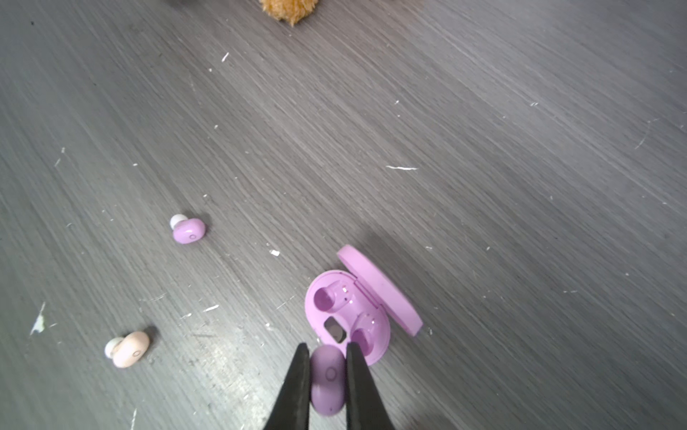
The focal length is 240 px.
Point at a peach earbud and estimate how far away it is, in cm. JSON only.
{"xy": [125, 350], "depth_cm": 15.8}
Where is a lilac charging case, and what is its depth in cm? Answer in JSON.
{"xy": [349, 300], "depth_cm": 15.2}
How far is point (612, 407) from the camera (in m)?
0.153
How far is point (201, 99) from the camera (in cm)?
21.6
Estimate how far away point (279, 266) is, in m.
0.180
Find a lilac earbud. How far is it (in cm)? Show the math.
Location: (189, 229)
Edges: (170, 226), (203, 235)
Span in the image = √((203 − 170)² + (235 − 226)²) = 34 px
Real span ≈ 2.5 cm
Distance from the camera = focal length × real span ÷ span in the image = 240 × 2.5 ÷ 34 = 17.6 cm
